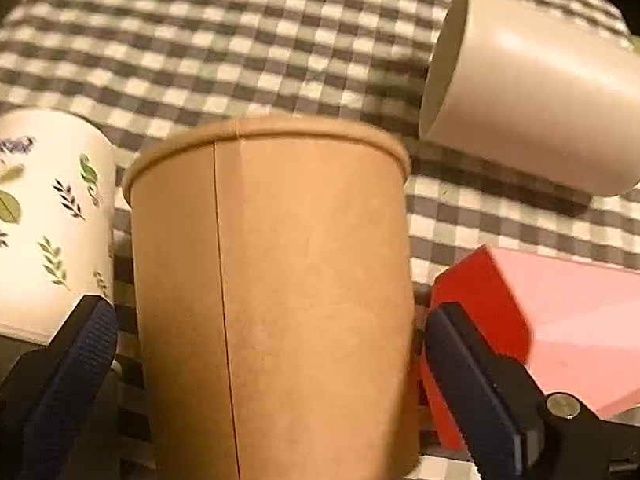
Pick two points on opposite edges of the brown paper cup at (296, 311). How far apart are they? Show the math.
True size ≈ 6.9 cm
Edges: (137, 316), (413, 308)
Apparent size = √((413 − 137)² + (316 − 308)²) = 276 px
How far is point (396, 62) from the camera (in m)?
0.235
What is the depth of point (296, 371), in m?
0.095
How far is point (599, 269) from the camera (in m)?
0.131
